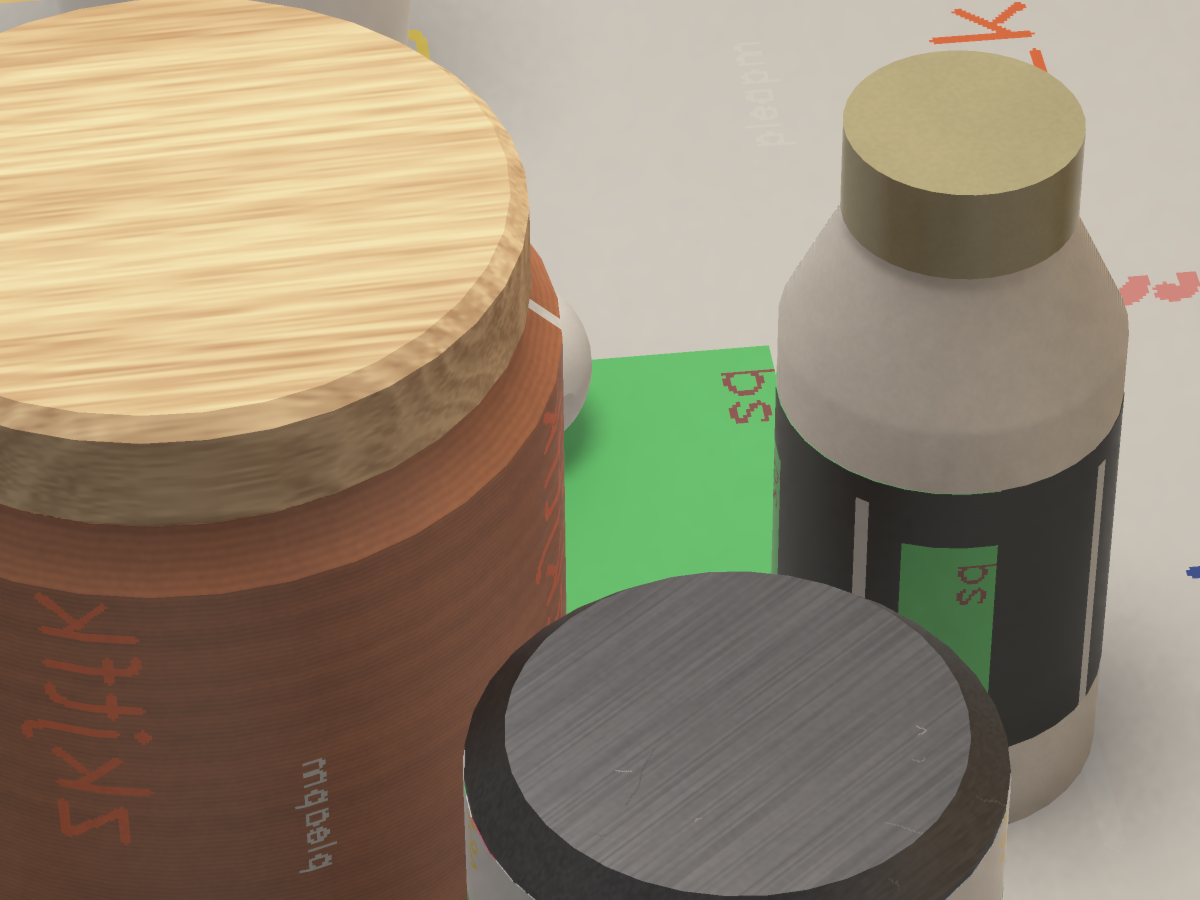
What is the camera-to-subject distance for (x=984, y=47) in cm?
76.3

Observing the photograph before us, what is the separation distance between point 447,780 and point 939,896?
0.295 feet

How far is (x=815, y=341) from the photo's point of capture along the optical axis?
1.925 feet

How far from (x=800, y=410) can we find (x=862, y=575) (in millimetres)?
24

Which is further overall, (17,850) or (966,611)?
(966,611)

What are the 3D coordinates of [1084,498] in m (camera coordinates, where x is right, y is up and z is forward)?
(0.062, -0.006, 0.597)

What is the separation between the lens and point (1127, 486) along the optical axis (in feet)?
2.231

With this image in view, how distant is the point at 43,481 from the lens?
1.560 feet

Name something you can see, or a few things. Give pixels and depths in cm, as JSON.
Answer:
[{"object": "bottle", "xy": [962, 392], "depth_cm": 57.8}]

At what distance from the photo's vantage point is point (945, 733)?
449 millimetres

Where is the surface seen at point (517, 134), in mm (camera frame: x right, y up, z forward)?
(-13, 50, 746)

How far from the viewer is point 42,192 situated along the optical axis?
498mm

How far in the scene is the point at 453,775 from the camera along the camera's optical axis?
51.3 centimetres

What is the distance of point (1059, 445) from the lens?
58.6 cm

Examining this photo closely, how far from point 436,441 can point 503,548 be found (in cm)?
1.7

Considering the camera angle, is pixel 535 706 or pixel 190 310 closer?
pixel 535 706

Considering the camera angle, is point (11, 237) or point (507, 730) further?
point (11, 237)

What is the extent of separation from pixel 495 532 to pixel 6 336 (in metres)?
0.057
